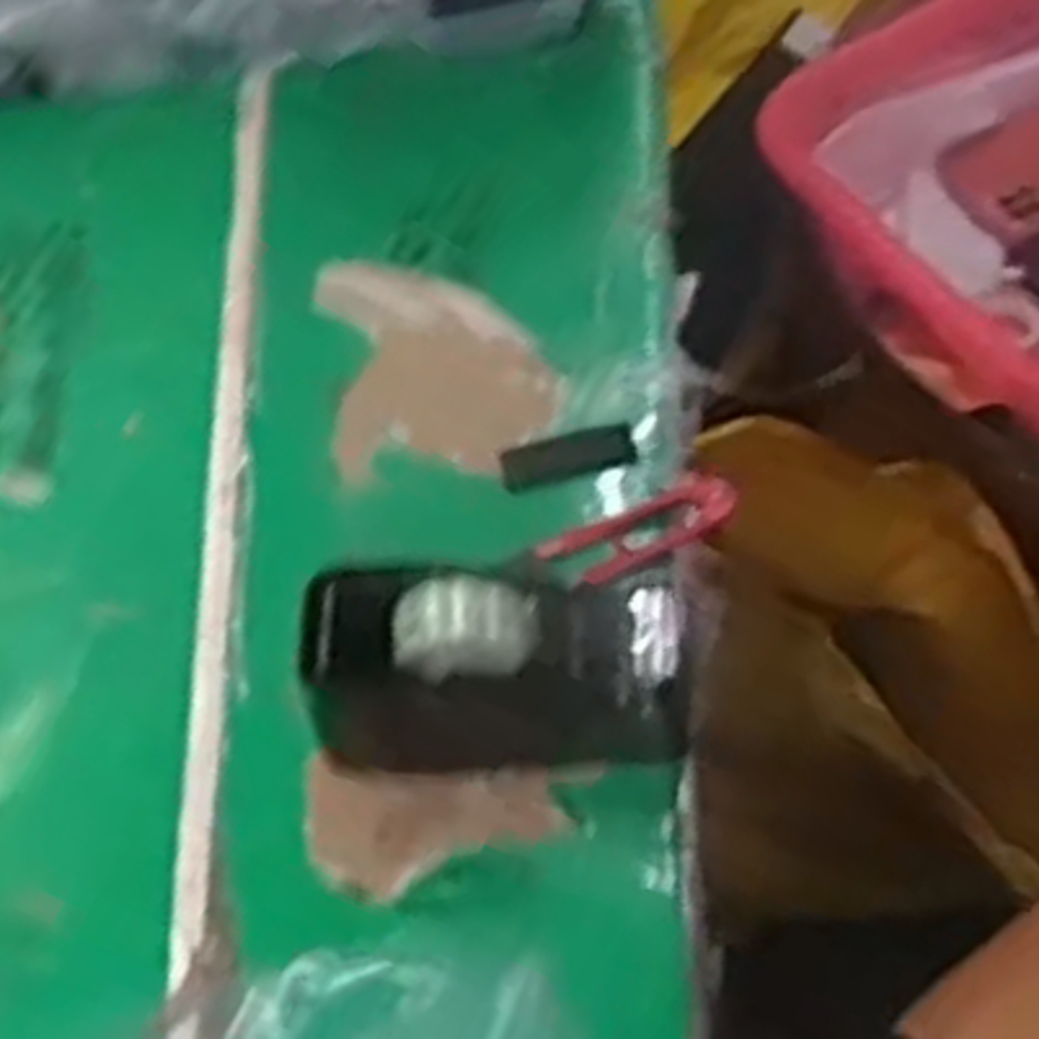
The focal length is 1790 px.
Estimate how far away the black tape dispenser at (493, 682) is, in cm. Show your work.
Edge pixels: (299, 670), (685, 670)
Physical size ≈ 11.9 cm
Apparent size = 685 − 299 = 386 px
Depth = focal length × physical size / apparent size = 1790 × 11.9 / 386 = 55.2 cm
